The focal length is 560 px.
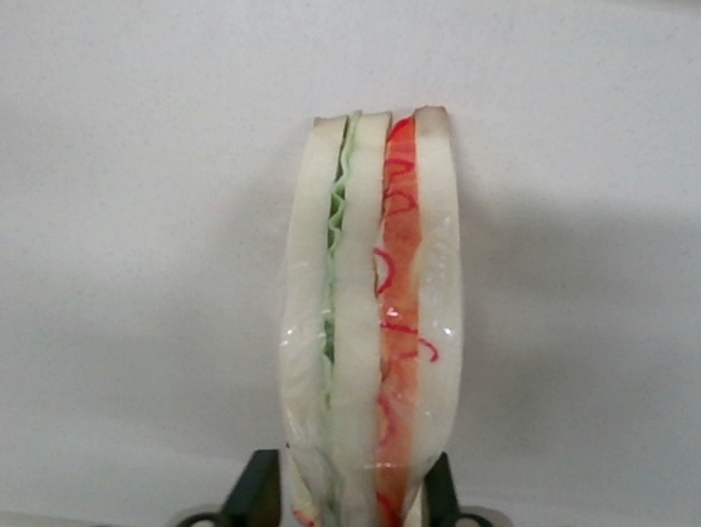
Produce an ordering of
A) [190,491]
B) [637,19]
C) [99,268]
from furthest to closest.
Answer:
1. [190,491]
2. [99,268]
3. [637,19]

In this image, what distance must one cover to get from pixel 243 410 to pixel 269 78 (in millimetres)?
131

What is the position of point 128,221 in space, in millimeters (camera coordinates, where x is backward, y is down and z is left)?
(-217, -15, 83)

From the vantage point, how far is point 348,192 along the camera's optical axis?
0.16m

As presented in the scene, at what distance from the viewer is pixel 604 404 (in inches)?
8.43

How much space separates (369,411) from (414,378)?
13 millimetres

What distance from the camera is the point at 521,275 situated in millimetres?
204

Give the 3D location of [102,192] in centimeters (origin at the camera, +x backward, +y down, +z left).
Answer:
(-21.5, -2.6, 9.1)

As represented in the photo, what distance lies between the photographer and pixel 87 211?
21.7cm

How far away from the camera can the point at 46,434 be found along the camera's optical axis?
247 millimetres

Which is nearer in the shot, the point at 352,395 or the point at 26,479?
the point at 352,395

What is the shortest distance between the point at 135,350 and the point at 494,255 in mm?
149

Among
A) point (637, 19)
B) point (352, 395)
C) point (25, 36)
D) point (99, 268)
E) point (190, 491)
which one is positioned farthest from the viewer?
point (190, 491)

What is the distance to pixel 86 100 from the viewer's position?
0.677 feet

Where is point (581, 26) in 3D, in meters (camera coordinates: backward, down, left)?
(-0.181, -0.077, -0.076)

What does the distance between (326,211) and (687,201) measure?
0.429 feet

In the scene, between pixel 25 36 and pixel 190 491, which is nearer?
pixel 25 36

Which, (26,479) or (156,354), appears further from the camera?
(26,479)

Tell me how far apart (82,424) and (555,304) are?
0.672 ft

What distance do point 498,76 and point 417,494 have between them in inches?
5.35

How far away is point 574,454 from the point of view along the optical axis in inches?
8.72

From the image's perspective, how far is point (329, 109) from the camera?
197mm

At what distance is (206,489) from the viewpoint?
0.808 feet
